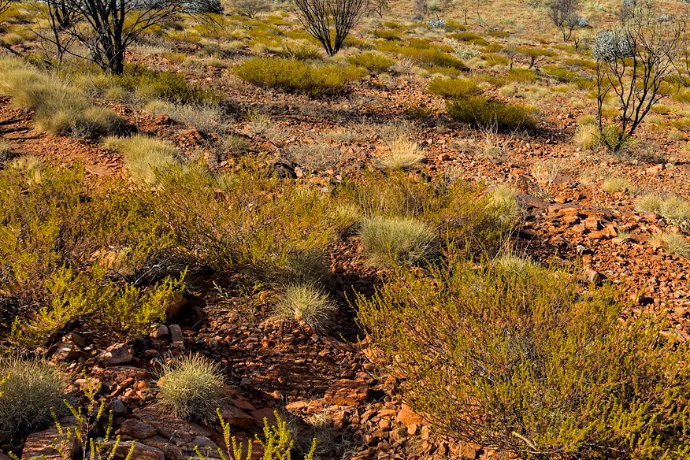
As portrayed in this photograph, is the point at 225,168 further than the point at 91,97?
No

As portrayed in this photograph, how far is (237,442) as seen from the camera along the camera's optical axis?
9.44 feet

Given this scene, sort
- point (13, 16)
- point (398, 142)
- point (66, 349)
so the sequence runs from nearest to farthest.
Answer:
point (66, 349), point (398, 142), point (13, 16)

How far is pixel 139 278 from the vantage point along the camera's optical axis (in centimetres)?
413

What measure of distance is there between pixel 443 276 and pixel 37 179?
3.51 m

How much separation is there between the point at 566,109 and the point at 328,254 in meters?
7.92

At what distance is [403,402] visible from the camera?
11.1ft

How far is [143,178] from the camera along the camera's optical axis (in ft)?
18.9

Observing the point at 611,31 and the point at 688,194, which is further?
the point at 611,31

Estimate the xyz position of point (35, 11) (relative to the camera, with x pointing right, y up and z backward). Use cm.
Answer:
(-767, 569, -1696)

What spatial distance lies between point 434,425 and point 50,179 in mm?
3192

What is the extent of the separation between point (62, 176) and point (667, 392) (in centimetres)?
424

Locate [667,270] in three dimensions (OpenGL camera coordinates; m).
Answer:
(2.81, -0.35, -4.97)

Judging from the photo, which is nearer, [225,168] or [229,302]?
[229,302]

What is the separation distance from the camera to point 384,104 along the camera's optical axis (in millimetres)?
10214

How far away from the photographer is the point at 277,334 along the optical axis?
3921 millimetres

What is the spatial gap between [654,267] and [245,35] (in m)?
13.6

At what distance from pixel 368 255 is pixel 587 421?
92.1 inches

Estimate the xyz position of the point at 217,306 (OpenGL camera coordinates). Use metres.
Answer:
(-0.75, -0.46, -4.15)

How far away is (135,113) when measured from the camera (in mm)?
8135

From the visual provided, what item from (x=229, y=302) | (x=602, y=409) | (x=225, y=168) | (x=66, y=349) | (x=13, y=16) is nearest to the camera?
(x=602, y=409)

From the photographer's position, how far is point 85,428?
2706 mm

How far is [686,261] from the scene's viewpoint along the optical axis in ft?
16.9
